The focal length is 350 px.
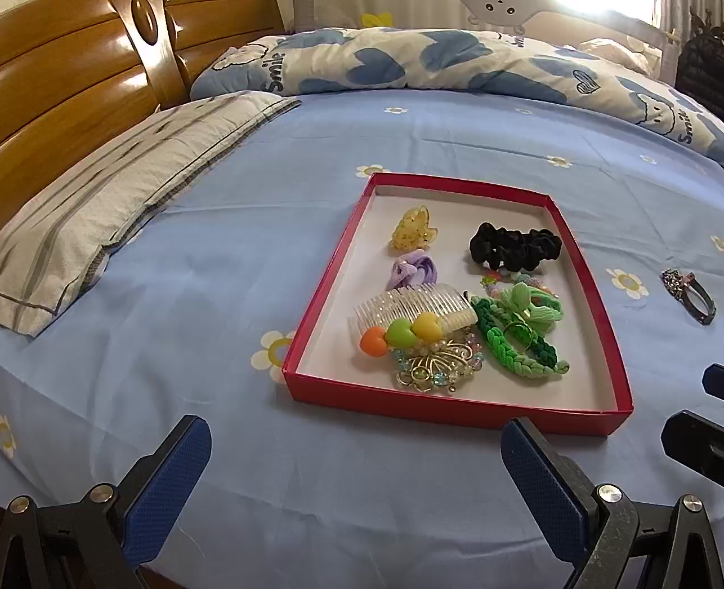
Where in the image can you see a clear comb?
[418, 307]

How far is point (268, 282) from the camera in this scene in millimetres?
293

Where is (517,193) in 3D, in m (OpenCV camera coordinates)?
(0.182, -0.121, 0.370)

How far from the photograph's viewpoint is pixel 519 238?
30.9 cm

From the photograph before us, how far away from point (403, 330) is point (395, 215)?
0.619 ft

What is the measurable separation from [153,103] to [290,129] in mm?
540

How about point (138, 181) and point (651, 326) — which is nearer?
point (651, 326)

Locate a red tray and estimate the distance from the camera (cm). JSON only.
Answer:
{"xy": [591, 310], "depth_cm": 23.5}

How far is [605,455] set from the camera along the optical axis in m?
0.16

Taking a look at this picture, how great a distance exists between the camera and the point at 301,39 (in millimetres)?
824

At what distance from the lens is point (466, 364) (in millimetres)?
210

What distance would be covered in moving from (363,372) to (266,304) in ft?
0.34

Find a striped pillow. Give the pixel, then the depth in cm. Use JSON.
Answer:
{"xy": [108, 203], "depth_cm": 36.3}

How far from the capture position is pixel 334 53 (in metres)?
0.78

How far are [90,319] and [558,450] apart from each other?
40.3 centimetres

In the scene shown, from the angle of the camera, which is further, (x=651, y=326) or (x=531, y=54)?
(x=531, y=54)

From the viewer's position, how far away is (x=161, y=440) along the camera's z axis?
183 mm

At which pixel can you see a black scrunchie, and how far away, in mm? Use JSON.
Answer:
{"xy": [515, 246], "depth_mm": 306}

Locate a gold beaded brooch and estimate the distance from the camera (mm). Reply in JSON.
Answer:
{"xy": [431, 370], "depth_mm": 208}

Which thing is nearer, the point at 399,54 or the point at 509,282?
the point at 509,282

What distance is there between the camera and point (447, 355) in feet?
0.71

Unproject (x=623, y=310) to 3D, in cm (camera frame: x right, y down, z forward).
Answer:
(23.9, 1.0, 25.2)

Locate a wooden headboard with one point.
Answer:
(45, 84)
